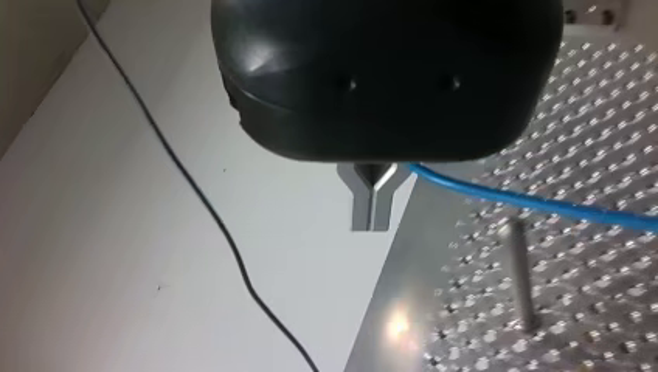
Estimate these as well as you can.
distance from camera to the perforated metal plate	37.2 cm
